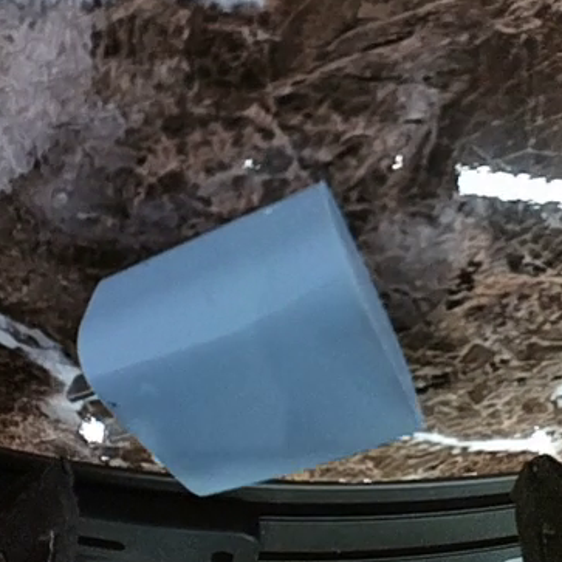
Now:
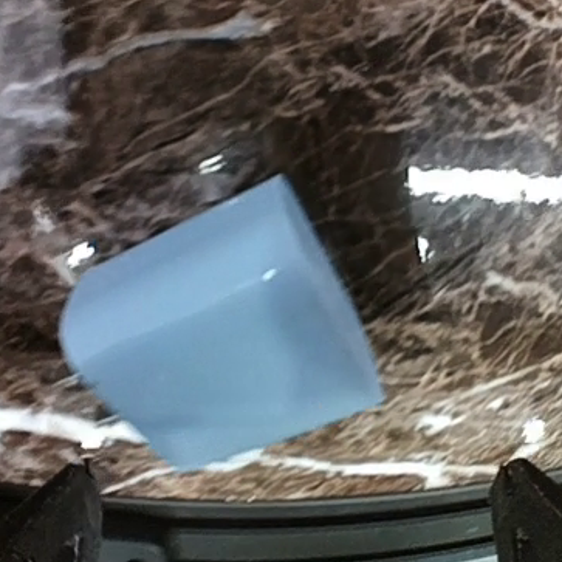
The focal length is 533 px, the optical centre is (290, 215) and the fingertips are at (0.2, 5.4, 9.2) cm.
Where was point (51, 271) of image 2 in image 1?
[206, 194]
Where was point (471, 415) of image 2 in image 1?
out of view
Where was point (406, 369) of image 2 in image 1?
[560, 329]
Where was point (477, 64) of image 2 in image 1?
out of view
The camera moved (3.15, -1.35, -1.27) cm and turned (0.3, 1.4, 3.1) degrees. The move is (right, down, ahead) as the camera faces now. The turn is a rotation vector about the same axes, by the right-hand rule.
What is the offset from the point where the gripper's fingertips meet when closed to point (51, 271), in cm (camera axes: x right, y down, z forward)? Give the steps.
Match in image 1: (206, 194)
Lens distortion: too large to triangulate
Depth by eye ≈ 9.9 cm
Right of the camera ≈ -4.8 cm
Down from the camera ≈ 1.1 cm
From the fingertips = (right, down, depth) - fingertips = (-4.8, 1.1, 9.9) - (0.2, 5.4, 9.2) = (-5.0, -4.3, 0.7) cm
If I closed now, would that point be between the fingertips? no
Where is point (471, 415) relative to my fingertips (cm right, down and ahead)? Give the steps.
Match in image 1: out of view, so can't triangulate
Depth by eye ≈ 13.2 cm
Right of the camera ≈ 4.9 cm
Down from the camera ≈ 5.4 cm
From the fingertips = (right, down, depth) - fingertips = (4.9, 5.4, 13.2) - (0.2, 5.4, 9.2) = (4.7, 0.0, 4.0) cm
If I closed now, would that point be between the fingertips? no
